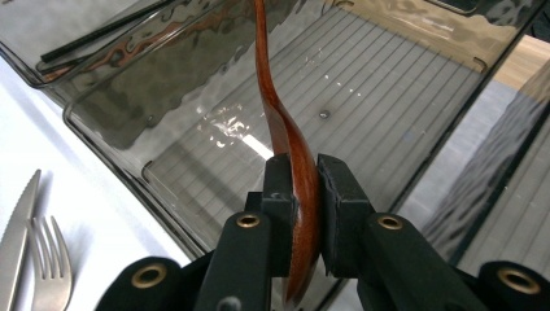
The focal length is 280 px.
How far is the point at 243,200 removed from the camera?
190 mm

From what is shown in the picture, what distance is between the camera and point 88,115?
0.496 feet

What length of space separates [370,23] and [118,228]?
0.271 metres

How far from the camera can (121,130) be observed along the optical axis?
0.178 meters

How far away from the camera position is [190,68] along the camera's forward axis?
0.207m

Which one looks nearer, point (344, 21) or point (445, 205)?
point (445, 205)

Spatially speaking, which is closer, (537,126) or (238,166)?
(537,126)

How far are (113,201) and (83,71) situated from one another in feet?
0.296

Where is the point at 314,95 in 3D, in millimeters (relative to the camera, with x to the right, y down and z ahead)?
(32, -49, 228)

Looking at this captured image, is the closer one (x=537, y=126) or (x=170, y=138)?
(x=537, y=126)

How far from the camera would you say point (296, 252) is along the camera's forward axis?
0.078 m

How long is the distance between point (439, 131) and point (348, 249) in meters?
0.167

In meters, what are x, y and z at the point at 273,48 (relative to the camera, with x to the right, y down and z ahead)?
(-0.001, -0.096, 0.252)

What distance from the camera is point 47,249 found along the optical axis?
18.5 cm

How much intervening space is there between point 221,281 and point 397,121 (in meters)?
0.193

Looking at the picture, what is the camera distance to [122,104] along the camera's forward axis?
17.0cm

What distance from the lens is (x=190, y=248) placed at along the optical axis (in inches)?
6.94

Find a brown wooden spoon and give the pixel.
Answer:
(286, 130)
